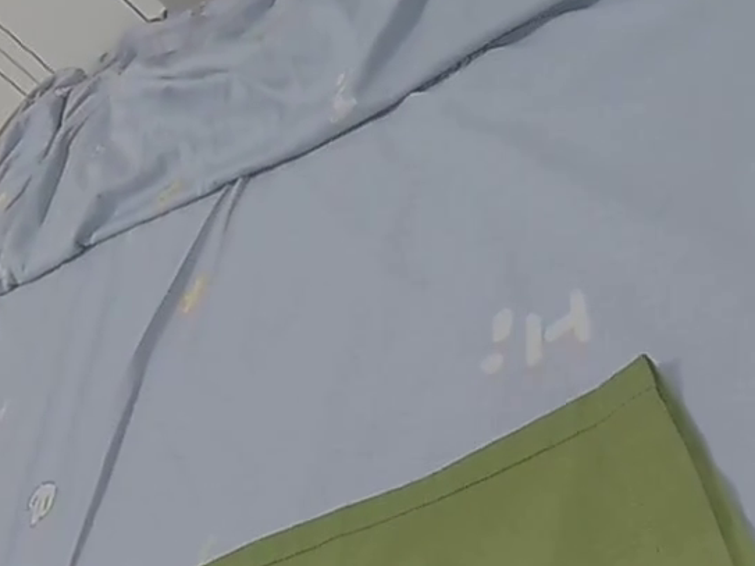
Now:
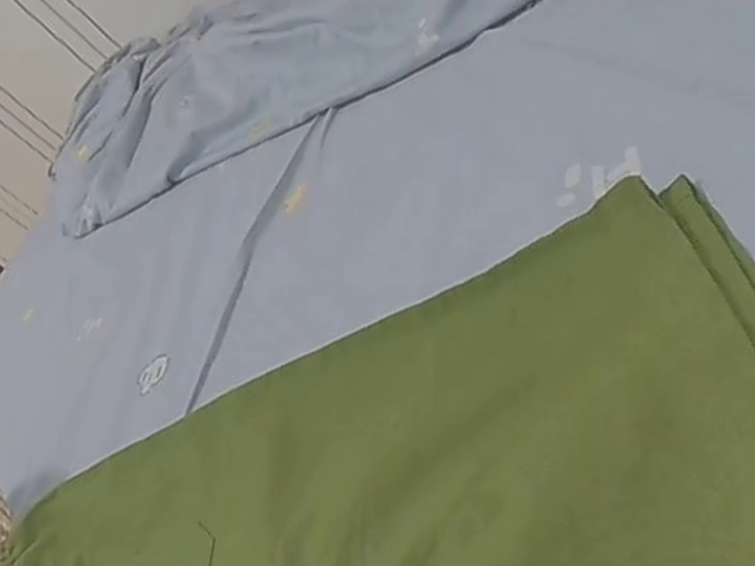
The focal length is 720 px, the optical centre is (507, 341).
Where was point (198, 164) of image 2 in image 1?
[106, 230]
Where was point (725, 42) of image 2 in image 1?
[705, 140]
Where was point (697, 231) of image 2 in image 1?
[660, 454]
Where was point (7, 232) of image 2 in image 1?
out of view
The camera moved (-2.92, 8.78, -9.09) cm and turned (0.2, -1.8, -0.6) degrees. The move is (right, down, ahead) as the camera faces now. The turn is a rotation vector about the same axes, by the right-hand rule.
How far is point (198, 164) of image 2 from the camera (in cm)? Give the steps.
Match in image 1: (106, 230)
Lens distortion: too large to triangulate
Depth ≈ 77.0 cm
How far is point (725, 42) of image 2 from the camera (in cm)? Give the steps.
Match in image 1: (705, 140)
Lens distortion: too large to triangulate
Depth ≈ 39.3 cm
